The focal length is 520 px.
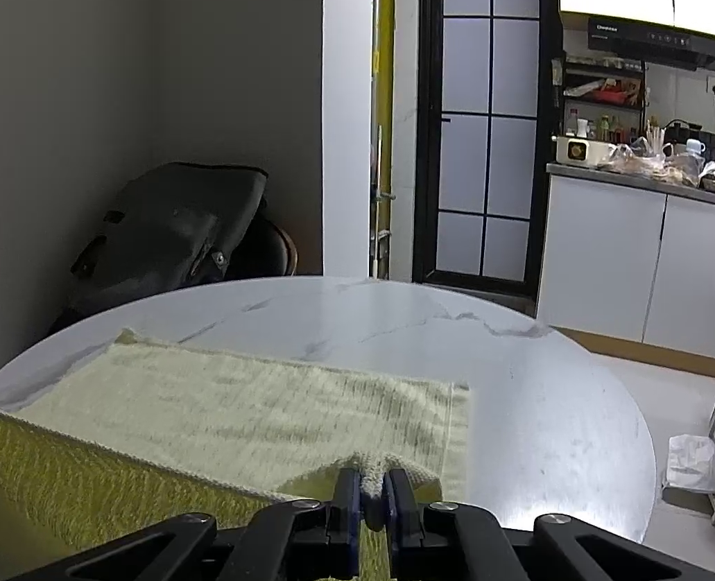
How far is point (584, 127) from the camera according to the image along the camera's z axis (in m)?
2.140

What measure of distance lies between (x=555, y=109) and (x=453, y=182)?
2.290 feet

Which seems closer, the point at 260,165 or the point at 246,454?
the point at 246,454

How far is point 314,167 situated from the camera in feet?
3.326

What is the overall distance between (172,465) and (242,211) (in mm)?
718

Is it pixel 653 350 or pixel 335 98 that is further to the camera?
pixel 653 350

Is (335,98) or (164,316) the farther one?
(335,98)

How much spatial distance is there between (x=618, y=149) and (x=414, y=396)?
78.06 inches

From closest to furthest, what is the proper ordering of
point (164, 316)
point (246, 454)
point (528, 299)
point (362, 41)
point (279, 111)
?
point (246, 454)
point (164, 316)
point (279, 111)
point (362, 41)
point (528, 299)

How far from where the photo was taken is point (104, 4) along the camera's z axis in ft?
3.137

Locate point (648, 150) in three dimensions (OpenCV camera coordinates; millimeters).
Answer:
(1246, -652, 1940)

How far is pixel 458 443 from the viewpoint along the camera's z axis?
1.064 feet

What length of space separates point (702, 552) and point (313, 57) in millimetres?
1494

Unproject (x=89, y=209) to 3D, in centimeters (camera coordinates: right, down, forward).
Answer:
(-60.6, -19.9, 105.1)

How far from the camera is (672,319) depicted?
187.8 centimetres

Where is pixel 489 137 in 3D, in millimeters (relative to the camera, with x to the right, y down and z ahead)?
(681, -816, 2571)

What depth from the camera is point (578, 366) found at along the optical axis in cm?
43.3

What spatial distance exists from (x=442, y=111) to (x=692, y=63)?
1339 mm

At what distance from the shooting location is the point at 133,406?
1.187 feet

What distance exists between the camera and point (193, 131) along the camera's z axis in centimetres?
109.6

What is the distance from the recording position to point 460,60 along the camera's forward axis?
251.0 cm

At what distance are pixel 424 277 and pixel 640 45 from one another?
1749mm

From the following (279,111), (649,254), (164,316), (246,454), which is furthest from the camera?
(649,254)
